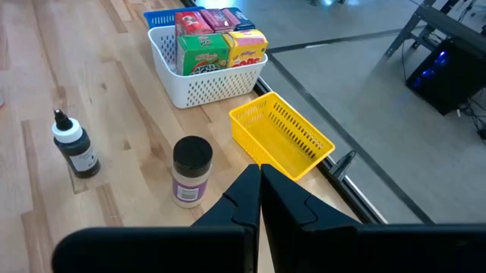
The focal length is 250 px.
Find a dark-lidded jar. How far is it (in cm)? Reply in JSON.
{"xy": [193, 150], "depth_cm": 28.1}
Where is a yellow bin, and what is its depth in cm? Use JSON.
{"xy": [284, 143], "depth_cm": 45.5}
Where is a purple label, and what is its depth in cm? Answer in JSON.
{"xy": [187, 193], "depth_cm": 31.8}
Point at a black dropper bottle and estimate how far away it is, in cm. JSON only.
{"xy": [71, 139], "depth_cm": 28.0}
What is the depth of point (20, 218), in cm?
29.8
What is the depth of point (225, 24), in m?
0.431
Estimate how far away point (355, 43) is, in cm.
265.7
